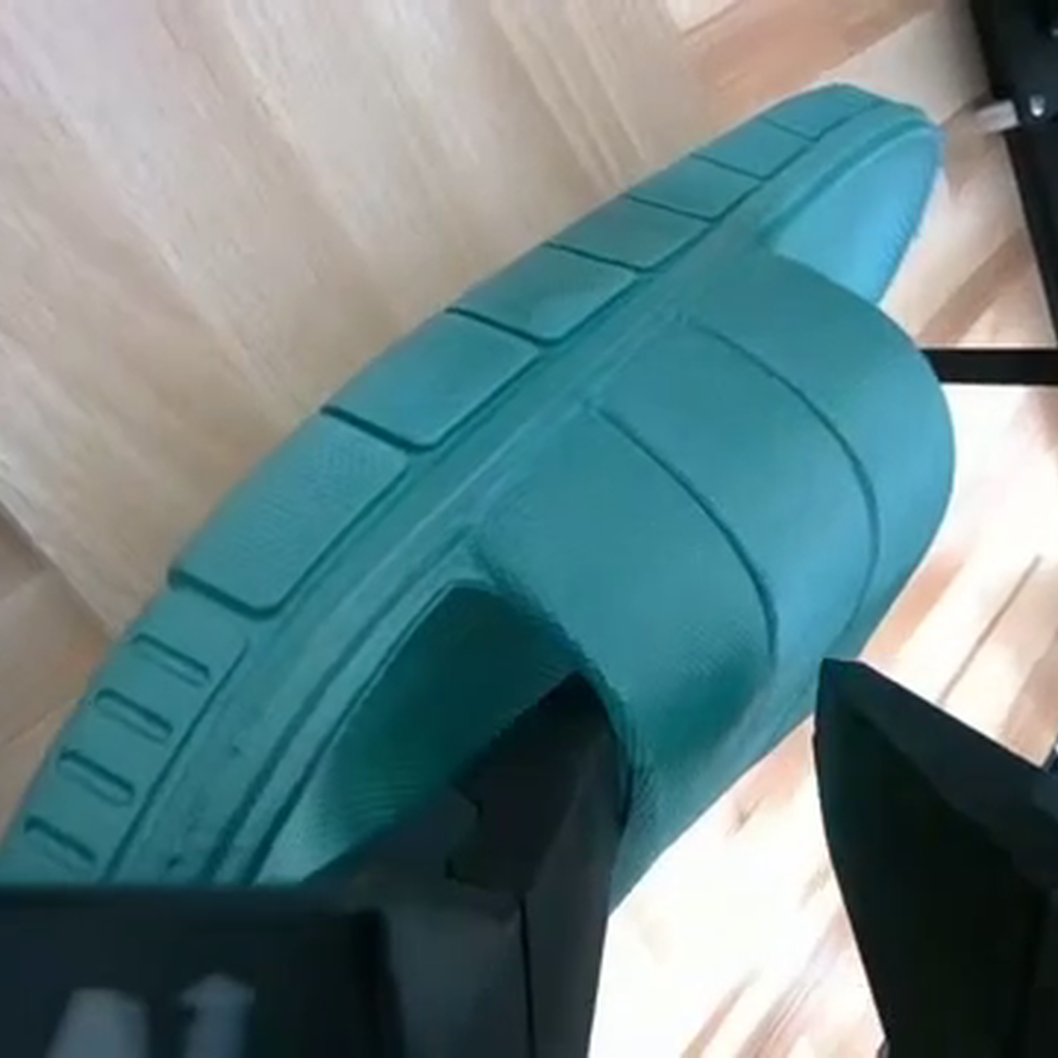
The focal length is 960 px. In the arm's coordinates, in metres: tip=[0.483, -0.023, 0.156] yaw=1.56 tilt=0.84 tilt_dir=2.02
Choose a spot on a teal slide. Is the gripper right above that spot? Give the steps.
Teal slide: at (577, 501)
Spot straight below the gripper: (725, 703)
Offset right in the image ≈ -0.011 m
Offset up in the image ≈ 0.024 m
Image right, in the arm's axes = (cos(yaw), sin(yaw)) = (cos(1.56), sin(1.56)) = (0.011, 1.000)
Image up, in the arm's axes = (-sin(yaw), cos(yaw)) = (-1.000, 0.011)
Move = offset right × image right + offset up × image up = -0.011 × (0.011, 1.000) + 0.024 × (-1.000, 0.011) = (-0.024, -0.011) m
Goal = tip + move = (0.483, -0.023) + (-0.024, -0.011) = (0.459, -0.034) m
Length of the move = √((-0.024)² + (-0.011)²) = 0.026 m
Lined up (within 0.02 m)? 0.026 ≥ 0.02, so no
